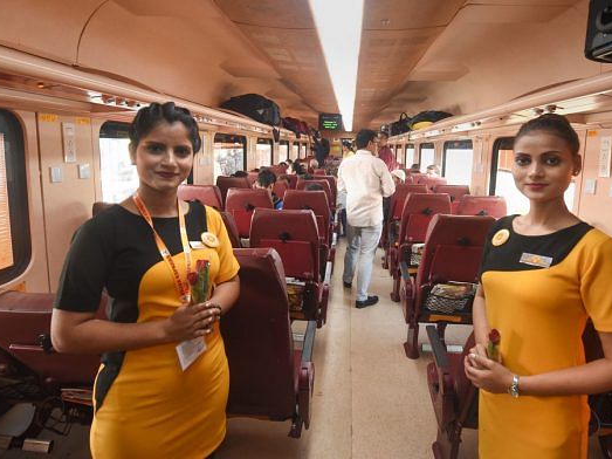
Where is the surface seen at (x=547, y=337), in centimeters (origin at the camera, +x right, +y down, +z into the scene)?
(76, 34, 120)

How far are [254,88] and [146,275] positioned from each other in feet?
29.2

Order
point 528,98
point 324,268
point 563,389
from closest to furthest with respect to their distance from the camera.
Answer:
point 563,389
point 528,98
point 324,268

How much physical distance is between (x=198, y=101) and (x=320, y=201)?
3650 mm

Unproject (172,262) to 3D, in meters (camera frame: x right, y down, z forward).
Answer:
(-0.44, 0.11, 1.37)

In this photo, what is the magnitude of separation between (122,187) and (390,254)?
12.3ft

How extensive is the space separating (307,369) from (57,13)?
3.55 m

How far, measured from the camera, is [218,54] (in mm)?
6375

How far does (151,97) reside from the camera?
11.0 ft

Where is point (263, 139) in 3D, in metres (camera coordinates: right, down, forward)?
(-1.42, -3.09, 13.99)

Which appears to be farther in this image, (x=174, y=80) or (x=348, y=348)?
(x=174, y=80)

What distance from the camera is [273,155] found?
15181 millimetres

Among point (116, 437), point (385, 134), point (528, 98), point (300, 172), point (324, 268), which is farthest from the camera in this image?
point (300, 172)

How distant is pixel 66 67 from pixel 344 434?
9.19 ft

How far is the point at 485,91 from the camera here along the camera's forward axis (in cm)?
656

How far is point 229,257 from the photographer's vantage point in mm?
1634

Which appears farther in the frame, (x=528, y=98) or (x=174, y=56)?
(x=174, y=56)

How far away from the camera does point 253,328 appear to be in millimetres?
1925

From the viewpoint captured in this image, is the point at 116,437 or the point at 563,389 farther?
the point at 116,437

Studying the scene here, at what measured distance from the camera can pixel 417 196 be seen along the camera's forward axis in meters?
4.81

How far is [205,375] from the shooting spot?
4.92 feet

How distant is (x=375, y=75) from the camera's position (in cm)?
604

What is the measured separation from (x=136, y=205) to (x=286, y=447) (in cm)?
195
